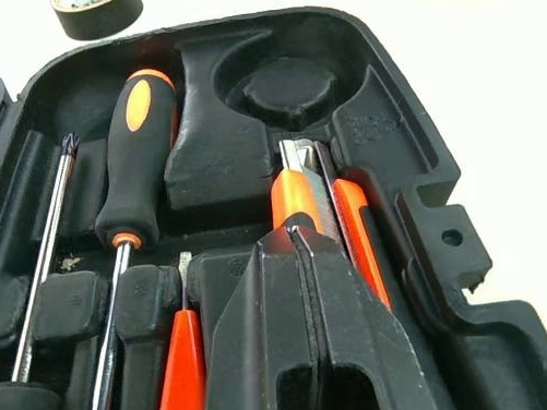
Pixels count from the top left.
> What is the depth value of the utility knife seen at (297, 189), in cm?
around 11.6 cm
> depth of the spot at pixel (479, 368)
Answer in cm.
around 9.4 cm
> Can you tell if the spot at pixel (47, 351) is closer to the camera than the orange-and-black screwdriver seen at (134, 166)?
yes
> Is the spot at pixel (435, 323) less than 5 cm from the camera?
no
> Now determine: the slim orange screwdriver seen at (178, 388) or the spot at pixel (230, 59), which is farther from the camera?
the spot at pixel (230, 59)
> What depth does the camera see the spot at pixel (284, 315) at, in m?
around 0.063 m
